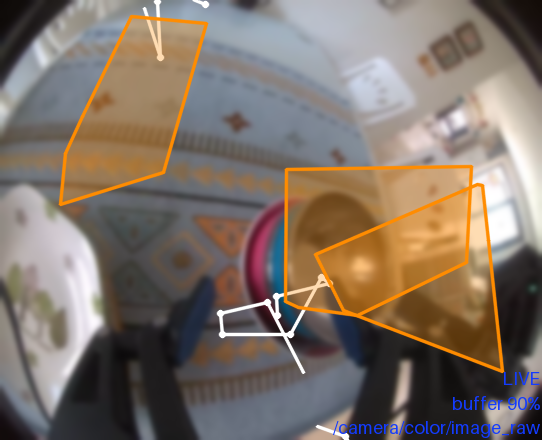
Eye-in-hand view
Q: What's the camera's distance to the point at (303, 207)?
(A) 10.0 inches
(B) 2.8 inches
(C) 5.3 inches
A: (C) 5.3 inches
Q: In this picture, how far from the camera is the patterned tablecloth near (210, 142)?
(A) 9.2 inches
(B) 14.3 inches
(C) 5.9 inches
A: (A) 9.2 inches
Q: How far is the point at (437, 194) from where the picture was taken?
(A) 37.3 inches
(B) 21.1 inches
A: (B) 21.1 inches
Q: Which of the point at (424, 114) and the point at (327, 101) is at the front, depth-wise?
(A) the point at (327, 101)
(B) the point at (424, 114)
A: (A) the point at (327, 101)
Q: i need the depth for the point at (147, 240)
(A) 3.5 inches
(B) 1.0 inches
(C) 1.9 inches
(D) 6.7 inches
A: (D) 6.7 inches
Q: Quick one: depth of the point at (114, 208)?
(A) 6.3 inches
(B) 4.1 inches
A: (A) 6.3 inches
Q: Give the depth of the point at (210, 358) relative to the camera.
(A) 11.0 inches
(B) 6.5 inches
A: (B) 6.5 inches
